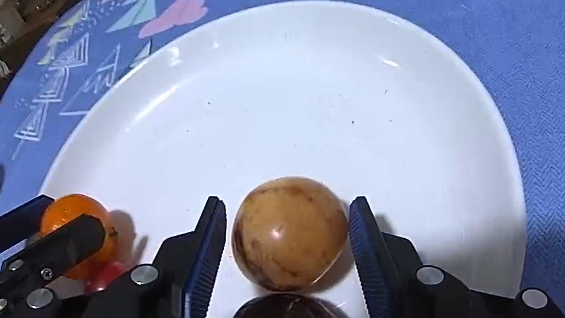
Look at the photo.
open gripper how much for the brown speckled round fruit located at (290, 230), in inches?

That'd be about 1.4 inches.

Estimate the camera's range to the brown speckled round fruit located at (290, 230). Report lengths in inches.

Approximately 4.4 inches.

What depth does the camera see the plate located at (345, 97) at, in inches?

Looks like 7.3 inches.

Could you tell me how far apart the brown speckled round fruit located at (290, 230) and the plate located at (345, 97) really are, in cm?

Around 9.2 centimetres, point to point.

